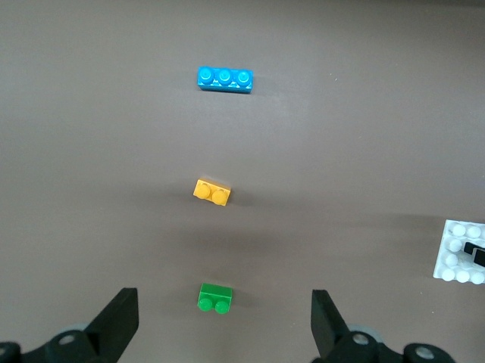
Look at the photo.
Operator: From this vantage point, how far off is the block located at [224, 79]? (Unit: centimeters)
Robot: 49.9 centimeters.
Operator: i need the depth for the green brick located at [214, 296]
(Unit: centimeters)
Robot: 56.8 centimeters.
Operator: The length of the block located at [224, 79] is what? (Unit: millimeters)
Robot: 93 millimeters.
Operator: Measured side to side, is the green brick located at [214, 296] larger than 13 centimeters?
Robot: No.
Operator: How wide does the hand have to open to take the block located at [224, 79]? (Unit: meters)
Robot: 0.038 meters.
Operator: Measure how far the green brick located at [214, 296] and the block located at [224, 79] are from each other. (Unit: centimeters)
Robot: 40.3 centimeters.
